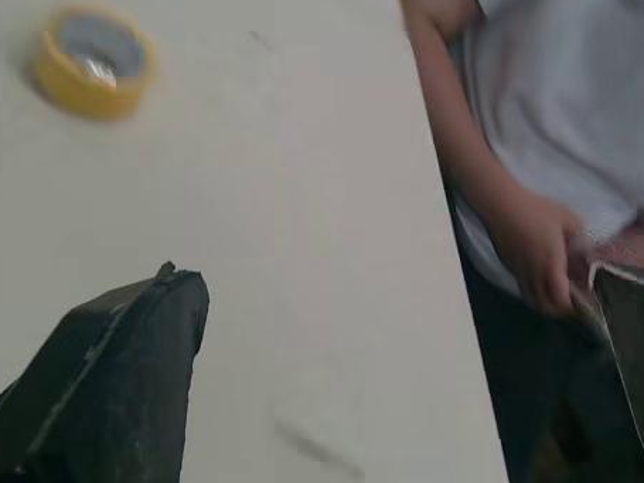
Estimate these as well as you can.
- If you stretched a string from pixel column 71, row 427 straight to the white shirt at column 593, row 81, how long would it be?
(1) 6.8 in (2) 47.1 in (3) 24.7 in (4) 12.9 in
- (3)
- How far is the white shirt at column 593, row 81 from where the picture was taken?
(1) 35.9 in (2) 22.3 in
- (2)
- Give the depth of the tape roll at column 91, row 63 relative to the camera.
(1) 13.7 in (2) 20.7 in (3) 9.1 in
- (3)
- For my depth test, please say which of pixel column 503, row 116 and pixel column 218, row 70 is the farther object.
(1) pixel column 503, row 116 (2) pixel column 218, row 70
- (1)
